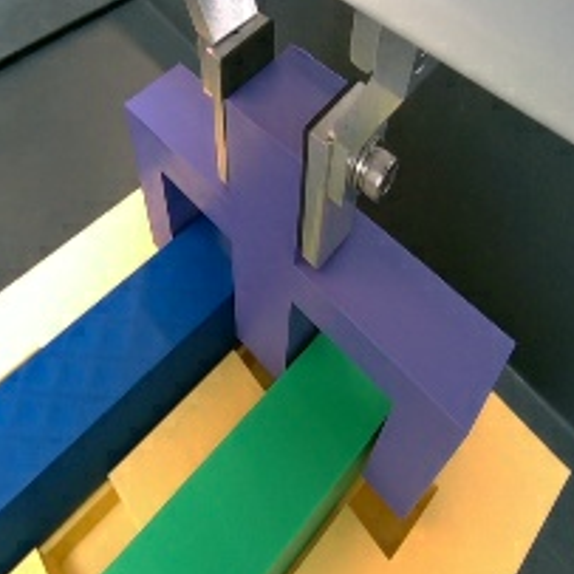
How far is the spot at (298, 74) from me, looking through this camera? Give it in millimetres.
roughly 140 millimetres
What is the depth value of the spot at (38, 507)? Give it in millimetres.
roughly 161 millimetres
The spot at (281, 352) is how far from the camera? Give it in millimetres.
roughly 187 millimetres
In terms of distance from the camera, does the spot at (111, 264) exceed the spot at (369, 462)? Yes or no?
yes
